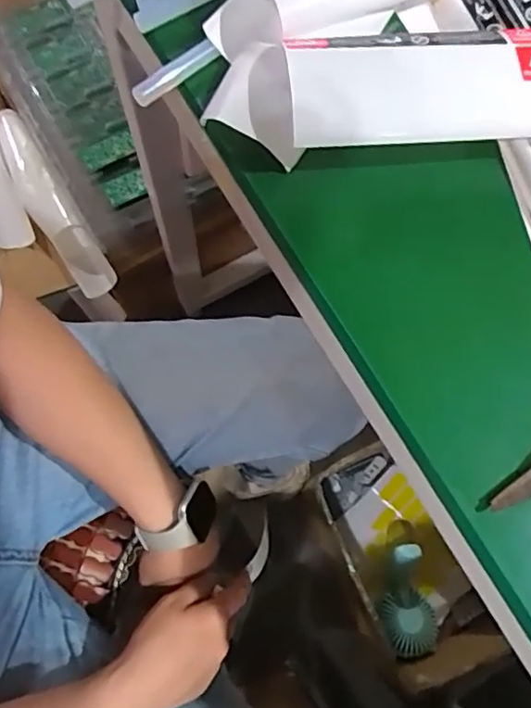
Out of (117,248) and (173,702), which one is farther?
(117,248)

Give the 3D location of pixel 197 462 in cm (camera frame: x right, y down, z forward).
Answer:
(-6.0, 9.6, 52.1)

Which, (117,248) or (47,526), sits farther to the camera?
(117,248)

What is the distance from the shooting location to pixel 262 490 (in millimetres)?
863

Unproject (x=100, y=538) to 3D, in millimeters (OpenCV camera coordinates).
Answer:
(-148, 166, 528)

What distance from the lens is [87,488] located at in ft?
1.628

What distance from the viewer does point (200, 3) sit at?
354 mm

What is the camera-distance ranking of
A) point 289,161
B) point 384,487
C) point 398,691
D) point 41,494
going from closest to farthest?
point 289,161
point 41,494
point 398,691
point 384,487

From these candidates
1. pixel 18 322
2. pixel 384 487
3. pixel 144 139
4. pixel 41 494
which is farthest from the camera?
pixel 384 487

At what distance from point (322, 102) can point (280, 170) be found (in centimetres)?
4.5

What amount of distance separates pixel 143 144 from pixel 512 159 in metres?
0.396

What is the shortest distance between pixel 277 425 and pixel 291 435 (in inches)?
0.80

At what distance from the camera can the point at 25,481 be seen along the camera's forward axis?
0.470 metres

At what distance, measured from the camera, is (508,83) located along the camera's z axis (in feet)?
1.020

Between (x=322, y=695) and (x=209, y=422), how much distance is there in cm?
71.4

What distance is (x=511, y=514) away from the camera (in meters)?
0.279

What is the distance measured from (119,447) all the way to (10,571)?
126 millimetres

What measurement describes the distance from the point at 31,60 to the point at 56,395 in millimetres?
713

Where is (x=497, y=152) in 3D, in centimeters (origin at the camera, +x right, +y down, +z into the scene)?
(13.3, -11.6, 33.9)

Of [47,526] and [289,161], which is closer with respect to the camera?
[289,161]

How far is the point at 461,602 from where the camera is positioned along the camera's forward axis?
0.962m

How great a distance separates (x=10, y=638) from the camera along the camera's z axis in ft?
1.454

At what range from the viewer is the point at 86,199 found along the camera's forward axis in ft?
2.765
